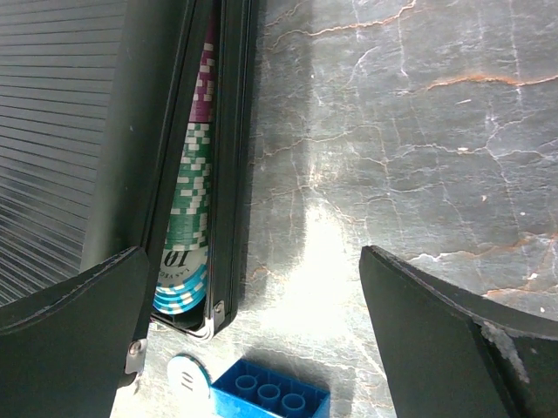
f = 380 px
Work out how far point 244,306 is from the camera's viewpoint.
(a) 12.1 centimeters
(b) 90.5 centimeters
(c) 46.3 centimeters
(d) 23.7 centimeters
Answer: d
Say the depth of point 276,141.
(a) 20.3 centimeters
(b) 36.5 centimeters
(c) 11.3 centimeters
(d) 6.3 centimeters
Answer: a
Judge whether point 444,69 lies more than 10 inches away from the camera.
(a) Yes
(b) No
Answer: b
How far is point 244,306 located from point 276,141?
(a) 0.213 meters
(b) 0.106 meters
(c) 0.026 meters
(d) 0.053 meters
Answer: b
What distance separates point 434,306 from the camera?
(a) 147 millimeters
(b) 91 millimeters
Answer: b
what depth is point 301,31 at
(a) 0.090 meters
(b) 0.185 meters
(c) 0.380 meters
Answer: b
